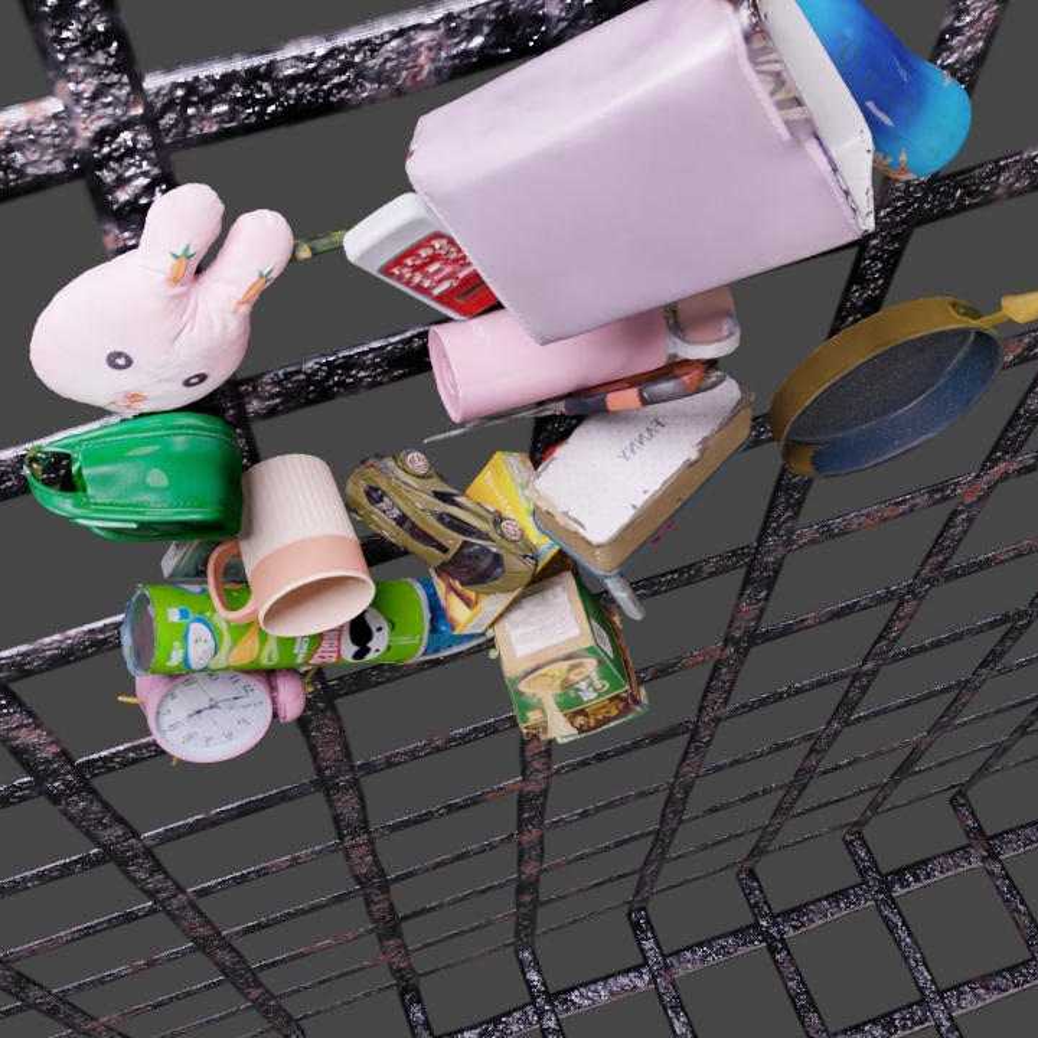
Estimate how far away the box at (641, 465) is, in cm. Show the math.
Edge pixels: (734, 378), (569, 551)
Real span across the view: about 17.5 cm
Span in pixels = sqrt((734 - 569)^2 + (551 - 378)^2) = 239 px
Focal length: about 1320 px
Distance from the camera = focal length * real span / span in pixels = 1320 * 17.5 / 239 = 96.7 cm
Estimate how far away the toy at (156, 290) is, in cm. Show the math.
Edge pixels: (71, 400), (274, 210)
Real span across the view: about 15.5 cm
Span in pixels = sqrt((274 - 71)^2 + (400 - 210)^2) = 278 px
Distance from the camera = focal length * real span / span in pixels = 1320 * 15.5 / 278 = 73.6 cm
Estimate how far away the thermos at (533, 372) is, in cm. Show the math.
Edge pixels: (435, 378), (735, 305)
Real span across the view: about 20.3 cm
Span in pixels = sqrt((735 - 435)^2 + (378 - 305)^2) = 309 px
Distance from the camera = focal length * real span / span in pixels = 1320 * 20.3 / 309 = 86.7 cm
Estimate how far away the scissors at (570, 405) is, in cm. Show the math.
Edge pixels: (427, 443), (716, 361)
Real span across the view: about 20.4 cm
Span in pixels = sqrt((716 - 427)^2 + (443 - 361)^2) = 300 px
Distance from the camera = focal length * real span / span in pixels = 1320 * 20.4 / 300 = 89.8 cm
